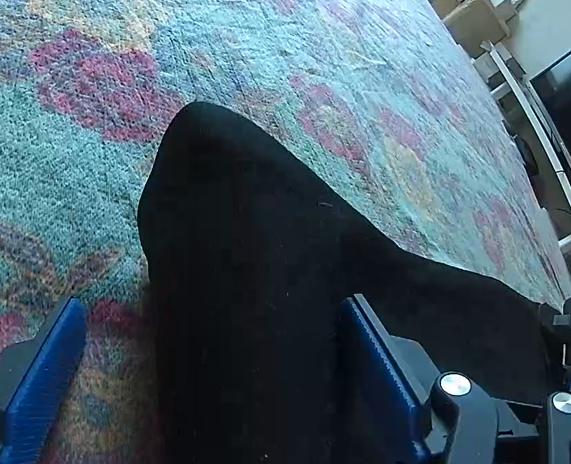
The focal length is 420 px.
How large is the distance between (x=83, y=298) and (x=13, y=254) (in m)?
0.025

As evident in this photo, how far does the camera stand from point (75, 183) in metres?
0.126

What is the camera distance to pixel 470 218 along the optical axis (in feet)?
1.359

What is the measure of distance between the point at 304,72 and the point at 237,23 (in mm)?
59

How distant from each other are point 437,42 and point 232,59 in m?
0.801

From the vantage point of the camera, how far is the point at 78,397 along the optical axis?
100 millimetres

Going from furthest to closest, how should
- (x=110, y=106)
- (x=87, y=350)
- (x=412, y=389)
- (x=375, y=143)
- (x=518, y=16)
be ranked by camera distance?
(x=518, y=16)
(x=375, y=143)
(x=110, y=106)
(x=87, y=350)
(x=412, y=389)

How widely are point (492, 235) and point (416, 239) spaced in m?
0.220

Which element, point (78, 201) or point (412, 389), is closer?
point (412, 389)

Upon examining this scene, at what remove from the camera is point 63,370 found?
91 millimetres

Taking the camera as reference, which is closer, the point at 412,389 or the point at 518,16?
the point at 412,389

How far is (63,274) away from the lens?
0.112 meters

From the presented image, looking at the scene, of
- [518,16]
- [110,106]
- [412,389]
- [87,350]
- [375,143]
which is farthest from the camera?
[518,16]

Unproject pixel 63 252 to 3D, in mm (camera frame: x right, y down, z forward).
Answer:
(-67, 7, 115)

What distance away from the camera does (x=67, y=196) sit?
12.3 cm

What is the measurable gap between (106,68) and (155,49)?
3.5 centimetres

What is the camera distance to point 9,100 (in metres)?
0.118

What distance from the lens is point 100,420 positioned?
101 millimetres

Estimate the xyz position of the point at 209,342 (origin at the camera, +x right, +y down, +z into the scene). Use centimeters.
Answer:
(-1.9, 2.8, 10.3)

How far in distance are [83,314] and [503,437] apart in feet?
0.361

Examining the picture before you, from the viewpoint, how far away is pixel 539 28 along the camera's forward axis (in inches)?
76.10

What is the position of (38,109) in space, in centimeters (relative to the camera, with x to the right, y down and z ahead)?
(-8.7, -4.3, 12.6)

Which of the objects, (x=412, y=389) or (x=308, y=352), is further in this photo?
(x=308, y=352)
